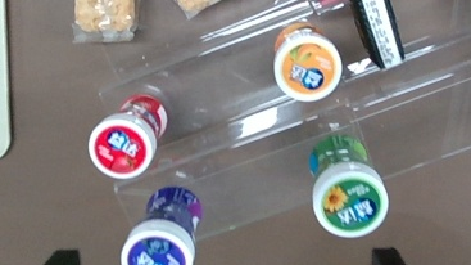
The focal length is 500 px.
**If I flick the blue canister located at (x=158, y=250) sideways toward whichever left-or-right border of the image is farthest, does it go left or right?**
right

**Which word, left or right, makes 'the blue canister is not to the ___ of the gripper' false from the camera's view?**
left

